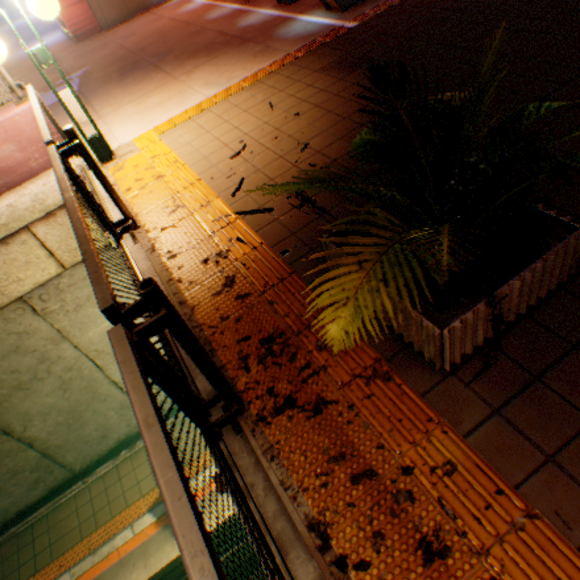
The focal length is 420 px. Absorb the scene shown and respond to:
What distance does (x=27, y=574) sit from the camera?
8671 millimetres

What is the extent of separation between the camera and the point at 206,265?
11.9 ft

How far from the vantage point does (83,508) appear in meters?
9.24

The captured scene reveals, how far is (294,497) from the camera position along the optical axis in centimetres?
230

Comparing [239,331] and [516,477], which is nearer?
[516,477]

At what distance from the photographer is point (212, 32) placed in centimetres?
840

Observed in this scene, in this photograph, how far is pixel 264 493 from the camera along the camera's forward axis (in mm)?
2435

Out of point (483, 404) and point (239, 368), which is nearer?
point (483, 404)

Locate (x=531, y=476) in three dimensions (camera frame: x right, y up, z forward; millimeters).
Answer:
(1112, -851, 2105)

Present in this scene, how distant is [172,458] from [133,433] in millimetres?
9384

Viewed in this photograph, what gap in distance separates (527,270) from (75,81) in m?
10.1

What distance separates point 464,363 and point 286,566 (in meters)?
1.41

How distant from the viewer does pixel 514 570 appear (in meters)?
1.91

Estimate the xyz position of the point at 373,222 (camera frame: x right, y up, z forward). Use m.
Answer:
(0.39, 0.33, 2.00)

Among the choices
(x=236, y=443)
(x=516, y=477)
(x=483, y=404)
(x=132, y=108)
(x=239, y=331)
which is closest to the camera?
(x=516, y=477)

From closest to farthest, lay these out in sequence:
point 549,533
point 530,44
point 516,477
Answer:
point 549,533 < point 516,477 < point 530,44

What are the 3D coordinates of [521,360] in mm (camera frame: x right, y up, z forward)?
(1270, -375, 2455)

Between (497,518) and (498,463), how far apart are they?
0.81 ft

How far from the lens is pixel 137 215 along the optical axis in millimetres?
4472

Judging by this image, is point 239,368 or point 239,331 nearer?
point 239,368

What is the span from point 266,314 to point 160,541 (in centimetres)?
747

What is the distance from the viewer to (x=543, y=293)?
2.52m

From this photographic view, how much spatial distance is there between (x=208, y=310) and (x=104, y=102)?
6112mm
